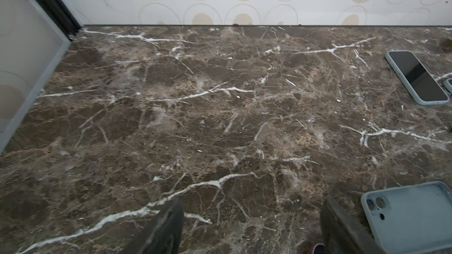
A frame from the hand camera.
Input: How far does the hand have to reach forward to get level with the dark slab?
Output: about 21.9 cm
